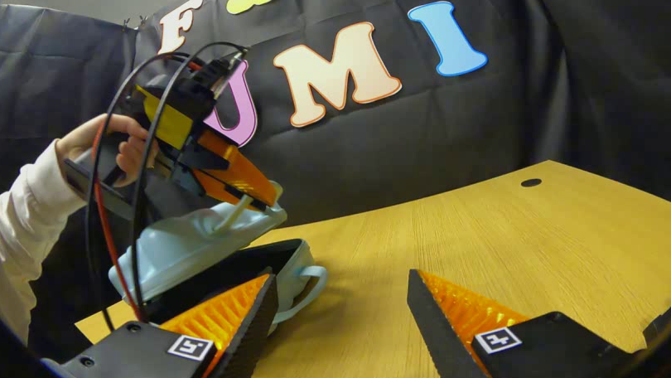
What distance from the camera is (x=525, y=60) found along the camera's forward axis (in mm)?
653

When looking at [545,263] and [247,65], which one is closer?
[545,263]

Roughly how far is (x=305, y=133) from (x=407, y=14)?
0.62m

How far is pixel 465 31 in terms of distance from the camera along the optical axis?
683 mm

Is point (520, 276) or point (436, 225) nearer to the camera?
point (520, 276)

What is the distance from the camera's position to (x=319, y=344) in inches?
11.03

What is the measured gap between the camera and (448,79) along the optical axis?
0.73 meters

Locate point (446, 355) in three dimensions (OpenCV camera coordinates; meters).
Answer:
(0.042, 0.075, 0.077)

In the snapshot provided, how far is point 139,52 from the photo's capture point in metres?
0.95

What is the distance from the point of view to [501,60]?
675 mm

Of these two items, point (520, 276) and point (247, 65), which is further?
point (247, 65)

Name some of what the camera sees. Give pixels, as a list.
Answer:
- suitcase (208, 249)

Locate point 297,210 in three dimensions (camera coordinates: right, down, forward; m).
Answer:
(-0.135, 0.087, 0.948)

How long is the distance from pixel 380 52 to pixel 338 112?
278mm

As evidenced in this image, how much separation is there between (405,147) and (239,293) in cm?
76.8

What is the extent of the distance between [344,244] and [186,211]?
80.4 cm

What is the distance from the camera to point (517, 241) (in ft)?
1.17

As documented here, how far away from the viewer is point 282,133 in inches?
35.36
